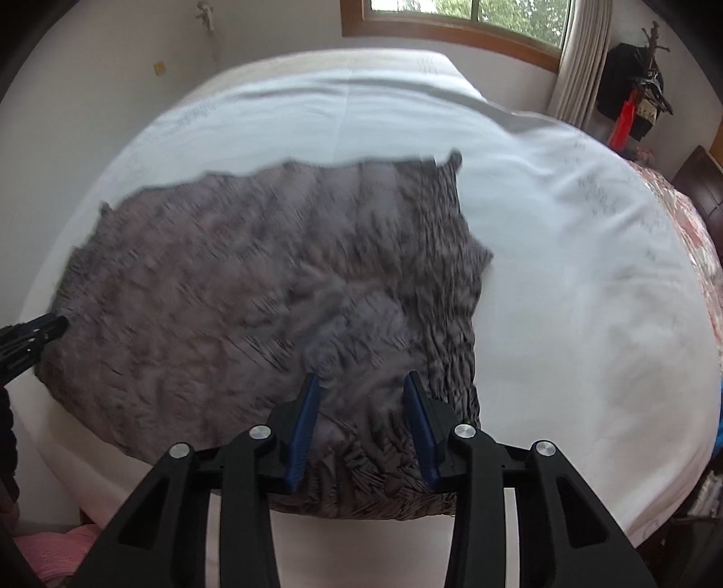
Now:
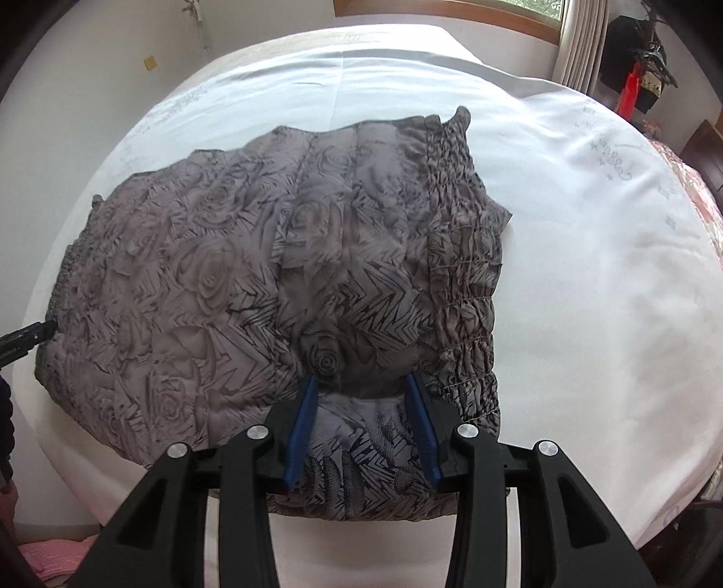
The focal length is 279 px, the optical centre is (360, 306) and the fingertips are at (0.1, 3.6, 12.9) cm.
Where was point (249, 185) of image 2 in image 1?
[265, 219]
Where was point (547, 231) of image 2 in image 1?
[528, 267]
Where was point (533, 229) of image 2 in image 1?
[514, 265]
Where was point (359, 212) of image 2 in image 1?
[361, 254]
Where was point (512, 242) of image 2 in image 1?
[493, 278]
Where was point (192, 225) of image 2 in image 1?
[213, 249]
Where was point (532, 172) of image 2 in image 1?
[518, 210]
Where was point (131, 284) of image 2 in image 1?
[150, 295]
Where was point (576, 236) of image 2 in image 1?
[555, 271]
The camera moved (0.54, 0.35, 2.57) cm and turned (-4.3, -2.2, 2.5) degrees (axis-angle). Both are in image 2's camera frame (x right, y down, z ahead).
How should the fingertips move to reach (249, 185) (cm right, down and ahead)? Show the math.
Match in image 1: (265, 219)
Lens distortion: too large to triangulate
Depth by eye ~ 16.3 cm
Right of the camera ~ -7.4 cm
Down from the camera ~ -8.1 cm
Offset = (right, down, depth) - fingertips = (-7.4, -8.1, 16.3) - (0.1, 3.6, 12.9) = (-7.5, -11.7, 3.4) cm
Between the fingers? no
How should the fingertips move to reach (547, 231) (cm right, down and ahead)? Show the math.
Match in image 1: (528, 267)
Lens distortion: too large to triangulate
Depth by eye ~ 19.8 cm
Right of the camera ~ 16.4 cm
Down from the camera ~ -6.6 cm
Offset = (right, down, depth) - fingertips = (16.4, -6.6, 19.8) - (0.1, 3.6, 12.9) = (16.3, -10.2, 6.9) cm
Between the fingers? no
